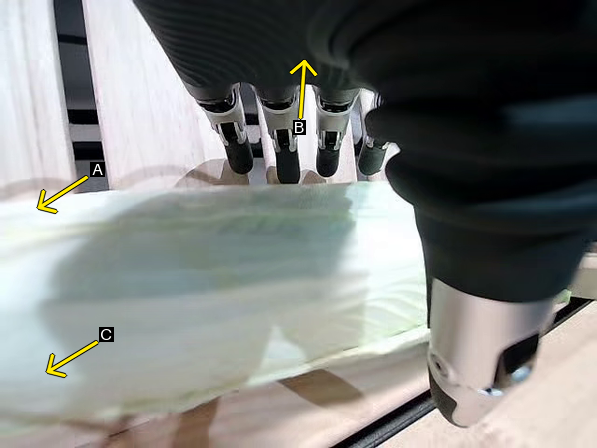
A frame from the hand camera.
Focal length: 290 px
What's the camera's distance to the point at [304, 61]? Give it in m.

The point at [304, 61] sits about 0.068 m away.

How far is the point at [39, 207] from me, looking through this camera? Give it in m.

Roughly 0.113 m from the viewpoint.

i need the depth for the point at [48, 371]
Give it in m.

Estimated at 0.088 m.

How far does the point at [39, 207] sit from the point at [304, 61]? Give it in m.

That's roughly 0.115 m.

